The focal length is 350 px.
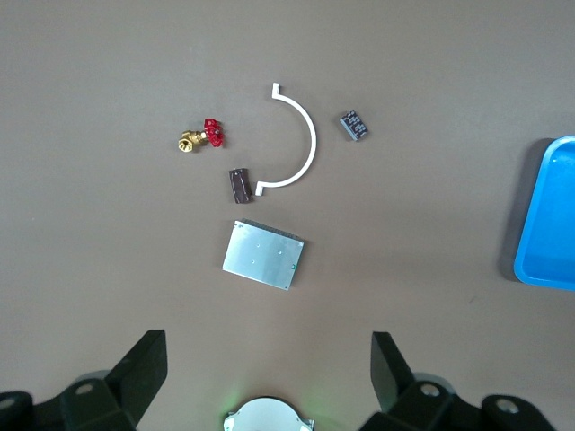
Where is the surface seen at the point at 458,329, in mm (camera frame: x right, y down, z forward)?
(331, 216, 681)

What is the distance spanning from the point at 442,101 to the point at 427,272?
312 millimetres

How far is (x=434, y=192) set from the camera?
2.080 feet

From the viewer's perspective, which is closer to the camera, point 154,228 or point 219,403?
point 154,228

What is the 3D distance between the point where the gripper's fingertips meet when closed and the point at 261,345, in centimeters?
58.8

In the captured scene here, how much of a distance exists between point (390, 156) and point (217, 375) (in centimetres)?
56.8

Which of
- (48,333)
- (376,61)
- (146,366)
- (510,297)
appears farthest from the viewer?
(48,333)

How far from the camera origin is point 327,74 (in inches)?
23.91

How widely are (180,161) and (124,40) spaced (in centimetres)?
23.2

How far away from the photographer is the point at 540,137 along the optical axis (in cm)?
60.4

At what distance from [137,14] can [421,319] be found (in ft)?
2.53

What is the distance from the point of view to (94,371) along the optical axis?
75.6 centimetres

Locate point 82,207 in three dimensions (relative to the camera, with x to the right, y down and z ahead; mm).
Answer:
(-412, -23, 684)

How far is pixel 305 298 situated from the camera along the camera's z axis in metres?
0.69

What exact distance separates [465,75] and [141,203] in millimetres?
634

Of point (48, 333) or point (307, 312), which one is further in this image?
point (48, 333)

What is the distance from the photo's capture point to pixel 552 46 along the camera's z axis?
57.5cm

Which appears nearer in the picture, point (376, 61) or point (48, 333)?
point (376, 61)

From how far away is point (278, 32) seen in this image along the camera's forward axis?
59.9 cm

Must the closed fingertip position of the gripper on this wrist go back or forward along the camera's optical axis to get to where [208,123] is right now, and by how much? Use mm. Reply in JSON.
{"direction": "forward", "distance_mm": 436}

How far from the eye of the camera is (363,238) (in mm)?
659

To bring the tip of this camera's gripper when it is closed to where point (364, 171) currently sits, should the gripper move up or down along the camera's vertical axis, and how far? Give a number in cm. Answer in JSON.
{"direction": "up", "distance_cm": 15.0}

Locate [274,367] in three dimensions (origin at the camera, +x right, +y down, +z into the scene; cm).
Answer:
(-3.3, 31.0, 72.4)

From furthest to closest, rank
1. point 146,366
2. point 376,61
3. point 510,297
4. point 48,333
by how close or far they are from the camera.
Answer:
point 48,333 → point 510,297 → point 376,61 → point 146,366

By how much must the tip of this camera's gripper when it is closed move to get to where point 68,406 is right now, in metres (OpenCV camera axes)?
(-0.053, -0.009, -0.066)

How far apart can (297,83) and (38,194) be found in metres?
0.55

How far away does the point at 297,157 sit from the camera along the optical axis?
0.64 m
